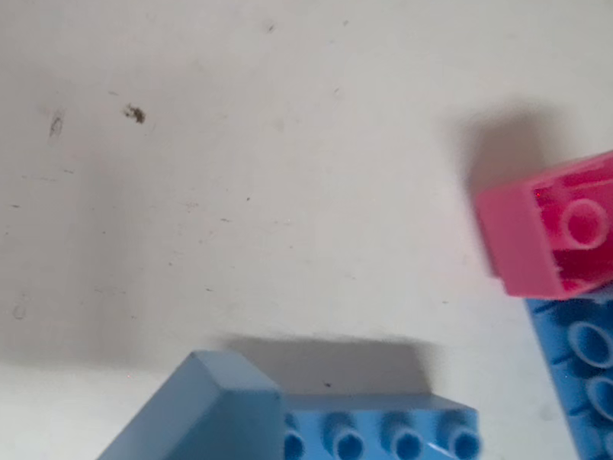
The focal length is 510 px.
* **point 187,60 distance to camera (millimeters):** 156
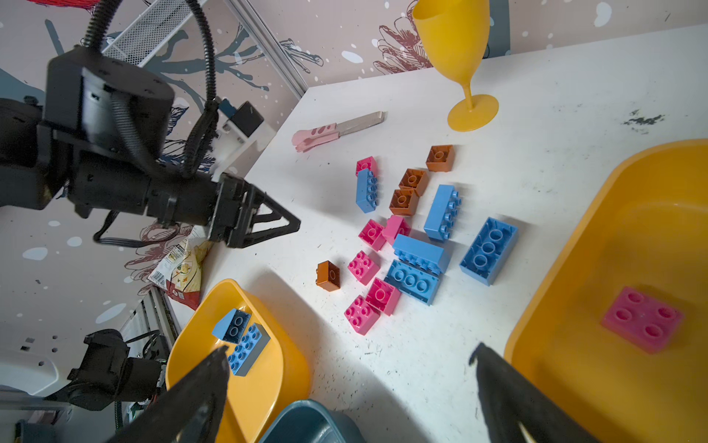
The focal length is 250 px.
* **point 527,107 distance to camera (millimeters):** 354
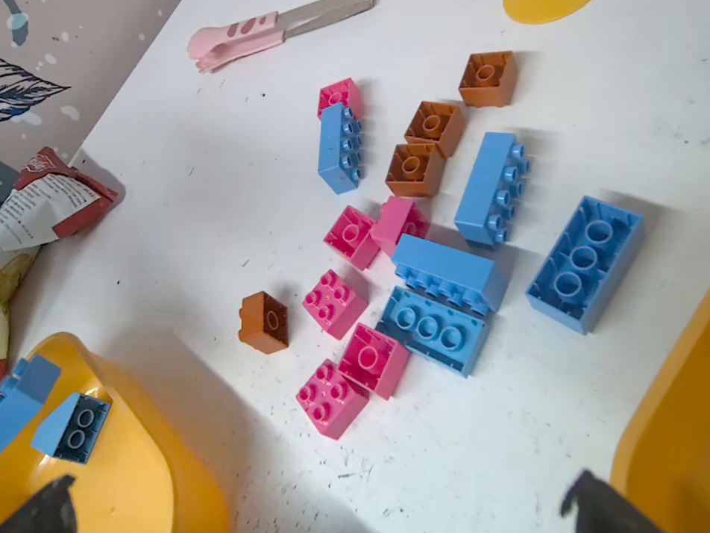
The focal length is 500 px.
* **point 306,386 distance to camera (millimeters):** 325
